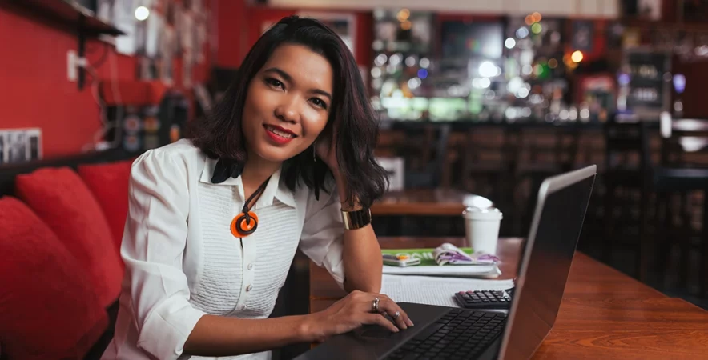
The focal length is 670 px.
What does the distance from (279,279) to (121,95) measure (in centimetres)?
242

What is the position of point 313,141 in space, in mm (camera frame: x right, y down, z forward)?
(-77, -74, 1276)

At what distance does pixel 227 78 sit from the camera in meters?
7.56

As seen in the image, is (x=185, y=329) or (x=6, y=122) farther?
(x=6, y=122)

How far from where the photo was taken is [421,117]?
788 cm

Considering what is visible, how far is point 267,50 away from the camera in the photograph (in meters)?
1.24

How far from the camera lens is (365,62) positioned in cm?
1031

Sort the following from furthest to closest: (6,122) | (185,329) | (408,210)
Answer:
(408,210) → (6,122) → (185,329)

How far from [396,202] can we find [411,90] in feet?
24.3

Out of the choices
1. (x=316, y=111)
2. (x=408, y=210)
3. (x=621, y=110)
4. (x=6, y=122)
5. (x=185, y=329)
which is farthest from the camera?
(x=621, y=110)

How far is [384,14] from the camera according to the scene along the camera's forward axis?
9992 mm

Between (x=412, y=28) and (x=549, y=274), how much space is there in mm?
9503

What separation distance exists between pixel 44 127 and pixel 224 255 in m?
1.73

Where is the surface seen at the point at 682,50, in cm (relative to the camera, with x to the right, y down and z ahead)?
(458, -180, 938)

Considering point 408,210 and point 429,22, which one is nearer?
point 408,210

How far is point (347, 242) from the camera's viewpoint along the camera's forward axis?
1.42 meters

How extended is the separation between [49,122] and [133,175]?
1.77 m

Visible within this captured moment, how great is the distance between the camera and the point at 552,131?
20.2 feet

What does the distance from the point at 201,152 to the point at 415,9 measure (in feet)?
30.2

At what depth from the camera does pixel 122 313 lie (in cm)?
121

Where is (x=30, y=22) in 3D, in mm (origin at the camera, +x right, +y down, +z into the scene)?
(-1178, -574, 2455)

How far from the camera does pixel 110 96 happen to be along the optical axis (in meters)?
3.45

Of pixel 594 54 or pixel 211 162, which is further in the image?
pixel 594 54
